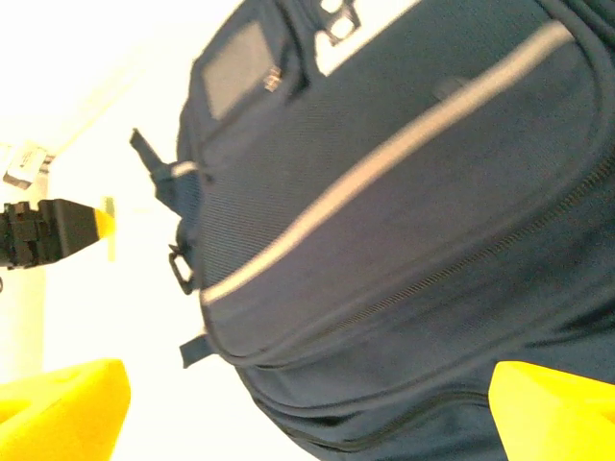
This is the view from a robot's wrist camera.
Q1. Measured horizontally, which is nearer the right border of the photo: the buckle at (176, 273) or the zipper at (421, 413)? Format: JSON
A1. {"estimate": "the zipper"}

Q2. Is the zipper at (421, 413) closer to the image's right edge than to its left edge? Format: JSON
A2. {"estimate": "yes"}

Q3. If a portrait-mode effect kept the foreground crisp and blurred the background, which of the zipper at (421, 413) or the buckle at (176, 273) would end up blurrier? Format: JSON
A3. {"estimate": "the buckle"}

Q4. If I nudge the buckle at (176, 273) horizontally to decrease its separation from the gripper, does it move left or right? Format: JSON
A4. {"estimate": "right"}

